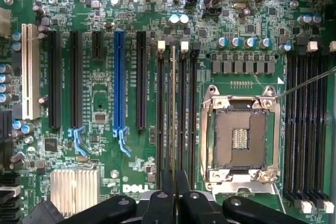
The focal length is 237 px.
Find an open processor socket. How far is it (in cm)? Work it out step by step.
Position in the image: (240, 140)
Endpoints: (239, 191), (240, 96)
Apparent span = √((240 - 239)² + (191 - 96)²) = 95 px
Actual span ≈ 9.1 cm
Depth = focal length × actual span / apparent span = 237 × 9.1 / 95 = 22.7 cm
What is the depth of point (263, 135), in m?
0.228
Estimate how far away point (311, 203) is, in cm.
21.8
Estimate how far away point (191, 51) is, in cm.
22.5
